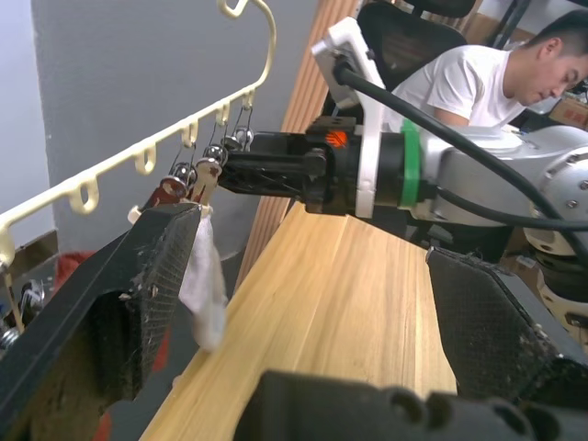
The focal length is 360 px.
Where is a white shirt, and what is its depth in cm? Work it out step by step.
Position in the image: (460, 83)
Edges: (455, 113), (470, 45)
Span in the image = sqrt((470 - 455)^2 + (113 - 45)^2) = 70 px
Physical span ≈ 19.0 cm
Distance = focal length * physical span / span in the image = 360 * 19.0 / 70 = 97.7 cm
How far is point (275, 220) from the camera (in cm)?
57.1
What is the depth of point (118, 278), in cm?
6.4
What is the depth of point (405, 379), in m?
0.413
